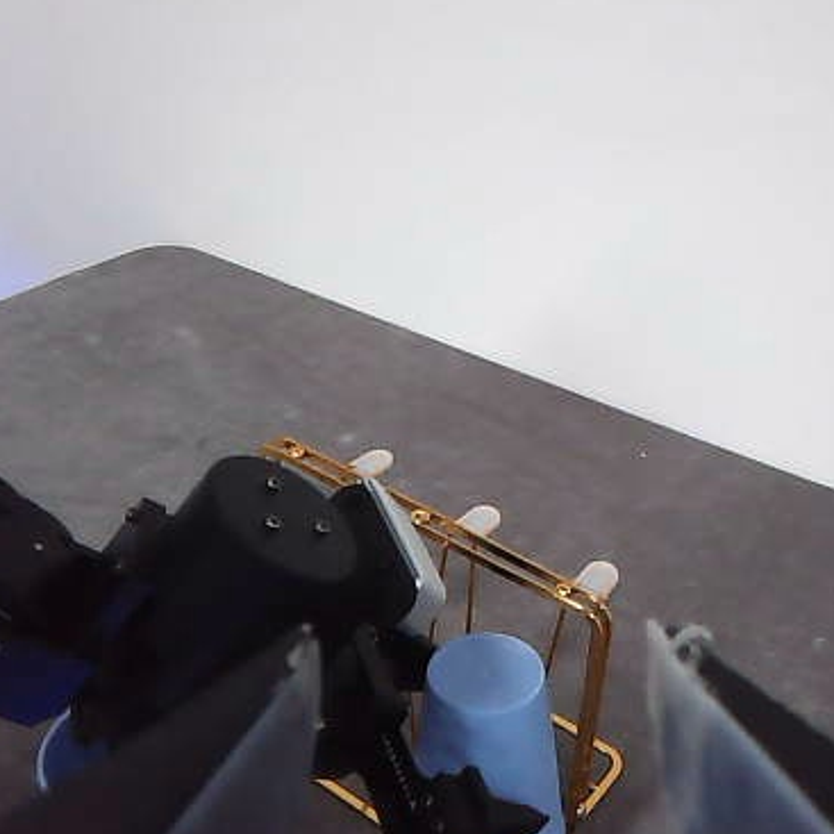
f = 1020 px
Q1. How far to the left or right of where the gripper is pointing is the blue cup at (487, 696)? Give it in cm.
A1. 0.7cm to the left

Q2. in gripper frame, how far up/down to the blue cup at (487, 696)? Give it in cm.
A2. 19.8cm down

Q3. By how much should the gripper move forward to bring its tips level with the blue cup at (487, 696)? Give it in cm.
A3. approximately 28.9cm

